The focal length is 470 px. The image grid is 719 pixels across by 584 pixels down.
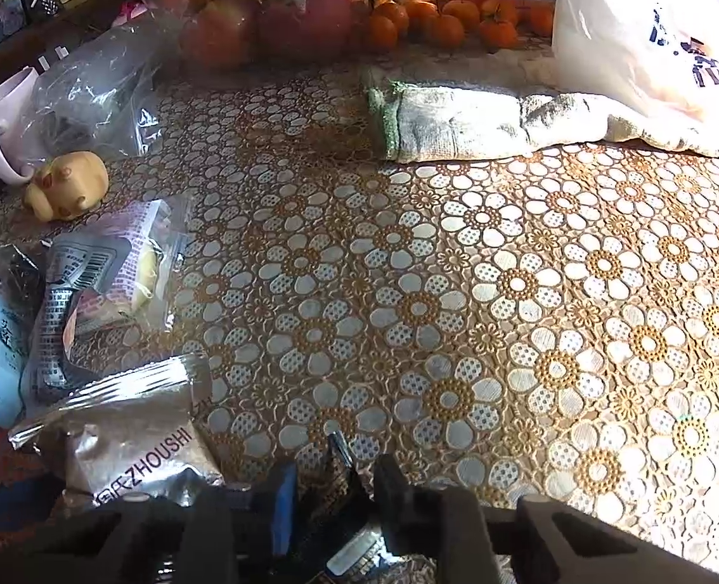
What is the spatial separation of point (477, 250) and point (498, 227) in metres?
0.02

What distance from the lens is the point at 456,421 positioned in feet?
0.59

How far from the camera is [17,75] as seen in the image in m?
0.35

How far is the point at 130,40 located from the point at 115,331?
28.9 centimetres

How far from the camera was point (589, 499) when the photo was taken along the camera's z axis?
15.3 centimetres

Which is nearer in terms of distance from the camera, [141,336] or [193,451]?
[193,451]

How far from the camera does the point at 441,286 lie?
0.22 metres

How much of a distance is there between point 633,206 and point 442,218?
0.376ft

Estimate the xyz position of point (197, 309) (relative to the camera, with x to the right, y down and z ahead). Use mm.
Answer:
(-84, 8, 237)

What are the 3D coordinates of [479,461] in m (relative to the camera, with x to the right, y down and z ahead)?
(0.047, 0.064, 0.170)

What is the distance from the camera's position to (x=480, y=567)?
0.198ft

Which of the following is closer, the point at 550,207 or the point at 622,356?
the point at 622,356

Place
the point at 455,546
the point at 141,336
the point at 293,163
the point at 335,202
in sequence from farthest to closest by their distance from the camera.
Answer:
the point at 293,163
the point at 335,202
the point at 141,336
the point at 455,546

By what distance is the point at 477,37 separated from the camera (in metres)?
0.37

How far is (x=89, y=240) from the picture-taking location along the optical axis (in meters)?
0.23

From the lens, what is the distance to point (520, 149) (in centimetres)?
27.1

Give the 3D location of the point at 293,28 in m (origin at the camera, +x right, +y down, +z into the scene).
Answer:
(-0.053, -0.229, 0.361)

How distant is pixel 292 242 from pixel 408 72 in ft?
0.62

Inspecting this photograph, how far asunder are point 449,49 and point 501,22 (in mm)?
56

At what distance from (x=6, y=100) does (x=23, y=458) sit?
32.0 centimetres

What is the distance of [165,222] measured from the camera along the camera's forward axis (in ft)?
0.79

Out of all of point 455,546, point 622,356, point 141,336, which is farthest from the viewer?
point 141,336

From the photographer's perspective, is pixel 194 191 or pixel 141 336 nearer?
pixel 141 336
